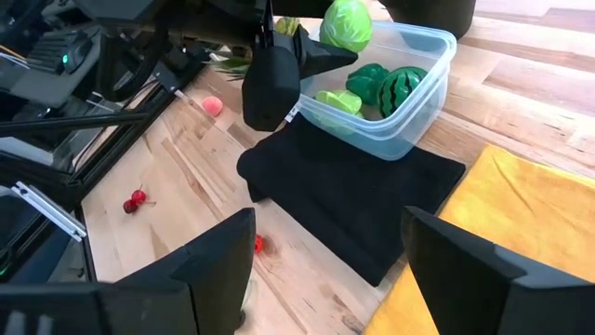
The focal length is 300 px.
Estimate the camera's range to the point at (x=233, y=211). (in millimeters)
Relative to the camera, the point at (x=233, y=211) sits at a depth of 409 millimeters.

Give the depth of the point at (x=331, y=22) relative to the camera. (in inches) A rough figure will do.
The camera sees the point at (x=331, y=22) at a depth of 9 inches.

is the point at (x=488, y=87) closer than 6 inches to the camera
no

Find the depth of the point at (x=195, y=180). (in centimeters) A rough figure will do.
The camera is separated from the point at (x=195, y=180) by 48 centimeters.

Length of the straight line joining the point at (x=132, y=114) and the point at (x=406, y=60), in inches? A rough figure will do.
The point at (x=406, y=60) lies at a distance from the point at (x=132, y=114) of about 22 inches.

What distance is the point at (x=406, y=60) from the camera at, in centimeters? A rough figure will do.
The point at (x=406, y=60) has a depth from the camera of 32 centimeters.

